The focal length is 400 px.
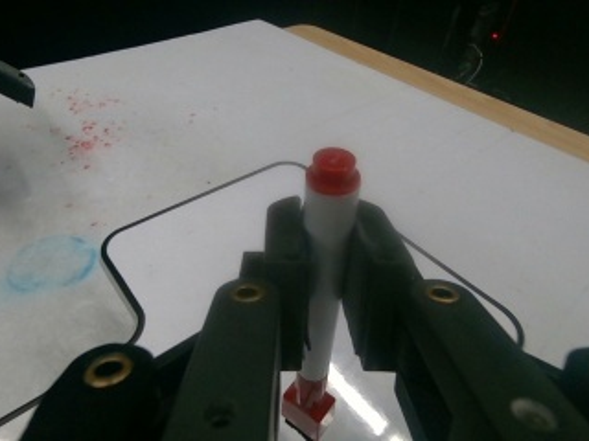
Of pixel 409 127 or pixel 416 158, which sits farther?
pixel 409 127

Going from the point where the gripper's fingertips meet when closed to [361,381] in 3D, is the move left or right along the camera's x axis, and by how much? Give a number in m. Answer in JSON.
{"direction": "right", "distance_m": 0.024}

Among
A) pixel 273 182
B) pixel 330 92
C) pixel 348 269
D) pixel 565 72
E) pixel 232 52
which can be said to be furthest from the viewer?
pixel 565 72

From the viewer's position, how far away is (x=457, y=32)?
1.589 metres

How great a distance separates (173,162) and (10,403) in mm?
193

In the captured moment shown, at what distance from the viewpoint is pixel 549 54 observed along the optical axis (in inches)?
60.22

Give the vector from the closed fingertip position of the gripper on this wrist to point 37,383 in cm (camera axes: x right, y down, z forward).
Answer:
(-12.6, 6.9, 7.0)

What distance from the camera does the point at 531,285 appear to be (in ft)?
0.796

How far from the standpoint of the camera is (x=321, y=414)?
13.0cm

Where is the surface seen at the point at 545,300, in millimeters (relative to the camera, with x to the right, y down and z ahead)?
(147, 47, 235)

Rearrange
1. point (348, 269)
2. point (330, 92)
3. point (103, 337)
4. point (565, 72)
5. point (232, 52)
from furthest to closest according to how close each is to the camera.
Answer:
point (565, 72)
point (232, 52)
point (330, 92)
point (103, 337)
point (348, 269)

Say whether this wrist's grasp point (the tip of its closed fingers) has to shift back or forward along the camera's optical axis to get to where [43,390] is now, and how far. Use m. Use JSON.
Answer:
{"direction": "forward", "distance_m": 0.068}

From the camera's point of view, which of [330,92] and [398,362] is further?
[330,92]

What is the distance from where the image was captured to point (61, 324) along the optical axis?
0.206 meters

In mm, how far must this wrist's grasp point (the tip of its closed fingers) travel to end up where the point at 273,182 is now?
190

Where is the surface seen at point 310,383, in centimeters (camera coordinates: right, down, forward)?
(0.5, 4.9, 11.9)

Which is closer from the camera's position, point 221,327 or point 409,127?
point 221,327

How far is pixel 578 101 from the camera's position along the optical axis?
1.472 m

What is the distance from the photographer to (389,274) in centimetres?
7.5

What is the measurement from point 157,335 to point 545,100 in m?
1.816

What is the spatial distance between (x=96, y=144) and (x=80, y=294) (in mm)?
158

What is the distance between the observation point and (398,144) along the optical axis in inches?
13.97

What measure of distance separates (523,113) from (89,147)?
45.2 centimetres

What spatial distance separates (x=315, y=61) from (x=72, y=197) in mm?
324

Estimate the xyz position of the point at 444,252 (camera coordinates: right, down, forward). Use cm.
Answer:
(9.7, 2.1, 25.9)

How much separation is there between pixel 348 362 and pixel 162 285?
109 millimetres

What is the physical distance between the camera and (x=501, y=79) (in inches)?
67.76
